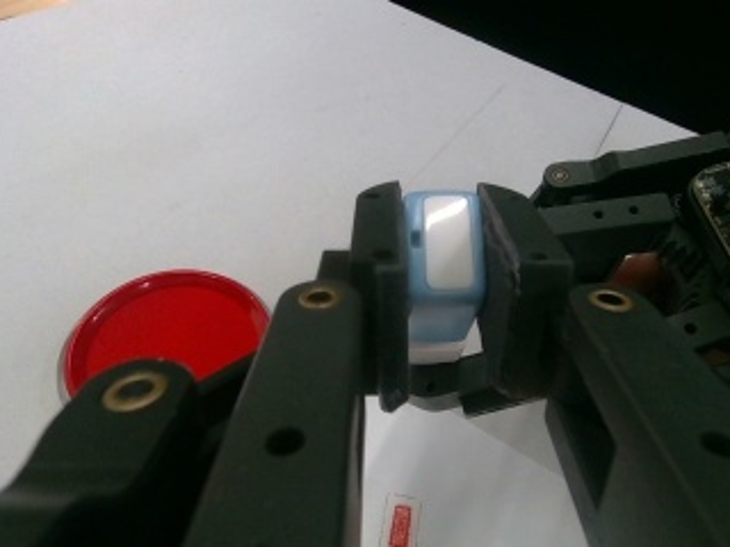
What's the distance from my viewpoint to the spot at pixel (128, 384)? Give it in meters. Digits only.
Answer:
0.064
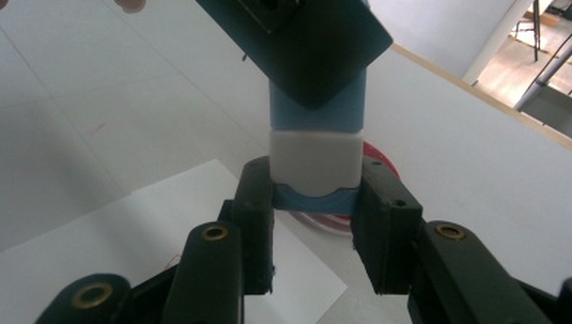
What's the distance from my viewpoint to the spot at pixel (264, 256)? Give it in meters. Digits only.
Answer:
0.072
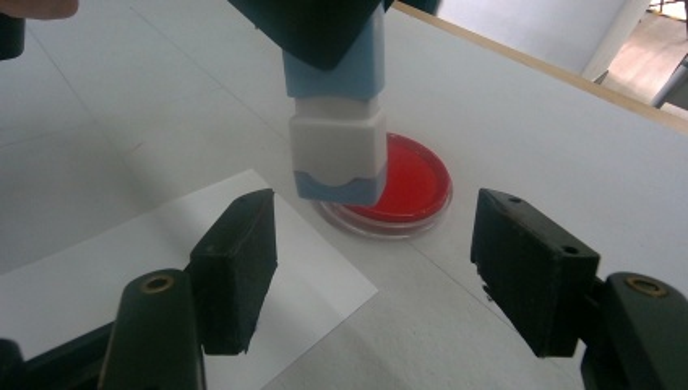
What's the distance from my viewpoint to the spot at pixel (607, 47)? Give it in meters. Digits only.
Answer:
1.467
